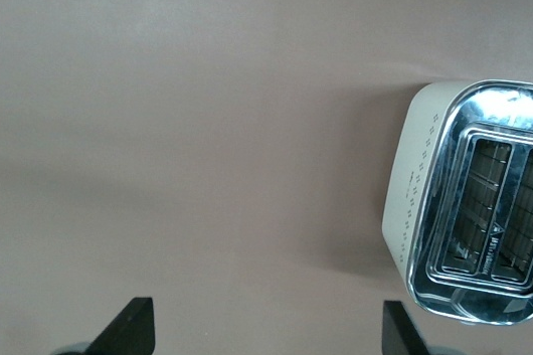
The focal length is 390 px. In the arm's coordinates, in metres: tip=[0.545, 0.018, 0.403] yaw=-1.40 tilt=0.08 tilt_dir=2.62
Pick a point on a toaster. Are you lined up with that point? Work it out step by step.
Toaster: at (494, 162)
Where the gripper would land: (301, 157)
Gap right in the image ≈ 0.198 m
Gap up in the image ≈ 0.021 m
Image right, in the arm's axes = (cos(yaw), sin(yaw)) = (cos(-1.40), sin(-1.40)) = (0.170, -0.985)
Image up, in the arm's axes = (-sin(yaw), cos(yaw)) = (0.985, 0.170)
Move = gap right × image right + gap up × image up = 0.198 × (0.170, -0.985) + 0.021 × (0.985, 0.170) = (0.054, -0.191) m
Goal = tip + move = (0.545, 0.018) + (0.054, -0.191) = (0.599, -0.173) m
Length of the move = √(0.054² + (-0.191)²) = 0.198 m
Lined up (within 0.02 m)? 0.198 ≥ 0.02, so no
